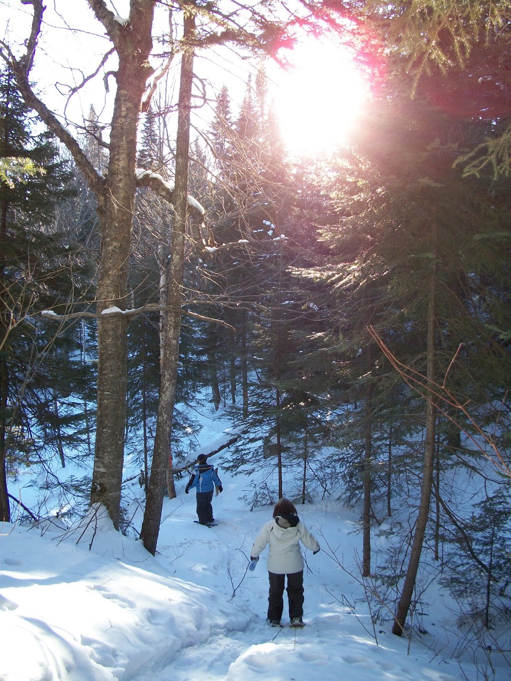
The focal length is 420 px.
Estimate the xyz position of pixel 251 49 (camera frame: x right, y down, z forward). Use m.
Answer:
(-0.05, -3.99, 5.70)

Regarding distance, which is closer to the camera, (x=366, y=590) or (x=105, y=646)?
(x=105, y=646)

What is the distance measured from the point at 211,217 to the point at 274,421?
261 inches

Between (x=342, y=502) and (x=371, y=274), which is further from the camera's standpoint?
(x=342, y=502)

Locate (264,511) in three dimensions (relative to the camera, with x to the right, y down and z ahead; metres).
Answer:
(0.26, 5.09, 12.41)

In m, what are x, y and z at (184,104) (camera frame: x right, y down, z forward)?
(-1.07, -3.59, 6.32)

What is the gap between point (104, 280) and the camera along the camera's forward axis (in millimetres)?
6074

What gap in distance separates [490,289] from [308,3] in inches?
178

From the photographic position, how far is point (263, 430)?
13430 mm

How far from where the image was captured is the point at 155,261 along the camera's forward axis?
12867 millimetres

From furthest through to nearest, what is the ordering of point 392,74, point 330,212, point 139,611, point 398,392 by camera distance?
point 330,212
point 398,392
point 392,74
point 139,611

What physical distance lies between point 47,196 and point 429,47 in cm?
802

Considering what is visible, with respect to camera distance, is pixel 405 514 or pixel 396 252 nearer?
pixel 396 252

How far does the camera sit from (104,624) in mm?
3443

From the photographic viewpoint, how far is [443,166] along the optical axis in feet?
17.0

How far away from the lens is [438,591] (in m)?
7.42

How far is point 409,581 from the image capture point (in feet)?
17.0

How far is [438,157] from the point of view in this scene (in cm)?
502

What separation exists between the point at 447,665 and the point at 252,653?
7.85 feet

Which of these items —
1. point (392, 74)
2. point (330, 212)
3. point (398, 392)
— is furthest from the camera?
point (330, 212)

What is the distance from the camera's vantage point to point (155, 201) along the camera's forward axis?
1008 centimetres

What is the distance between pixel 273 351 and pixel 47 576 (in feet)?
29.2

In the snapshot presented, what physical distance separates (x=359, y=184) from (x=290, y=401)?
7.82m
